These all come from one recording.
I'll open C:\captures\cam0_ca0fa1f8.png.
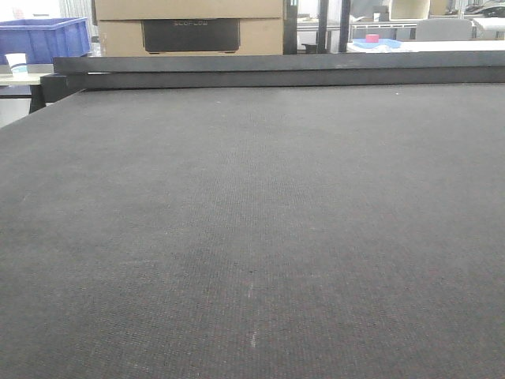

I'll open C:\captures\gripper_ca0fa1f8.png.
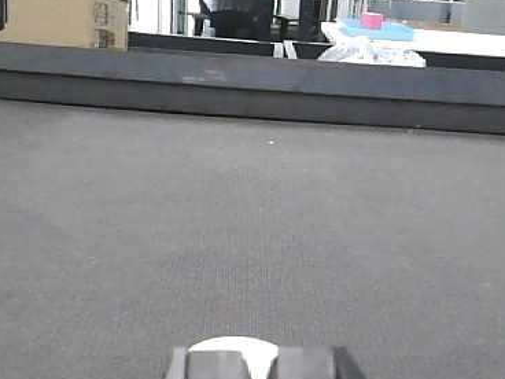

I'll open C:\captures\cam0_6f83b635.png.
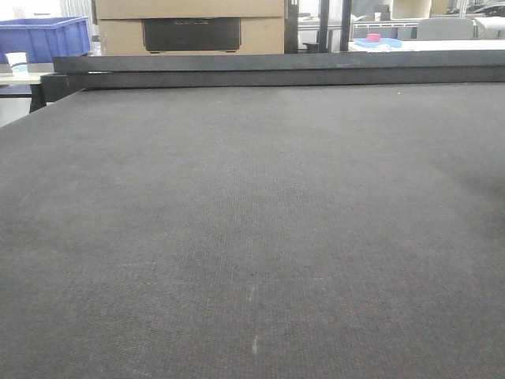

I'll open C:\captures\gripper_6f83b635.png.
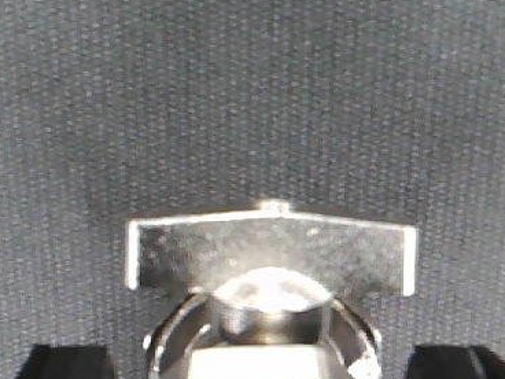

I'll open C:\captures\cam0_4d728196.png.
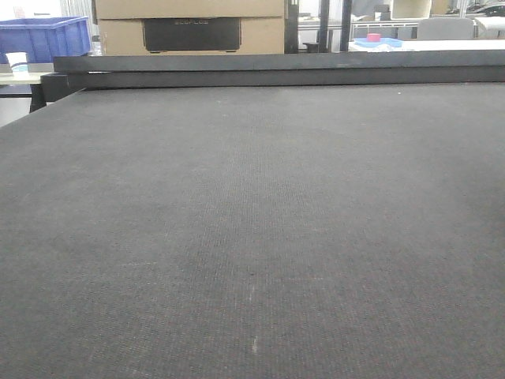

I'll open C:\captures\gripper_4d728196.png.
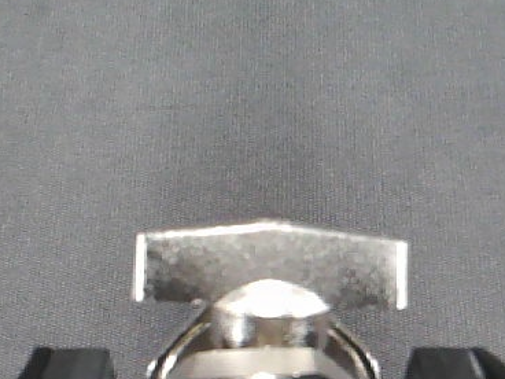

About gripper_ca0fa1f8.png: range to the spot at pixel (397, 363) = 0.396 m
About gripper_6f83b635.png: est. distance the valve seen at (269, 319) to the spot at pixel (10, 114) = 0.091 m
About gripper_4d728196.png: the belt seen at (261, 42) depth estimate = 0.420 m
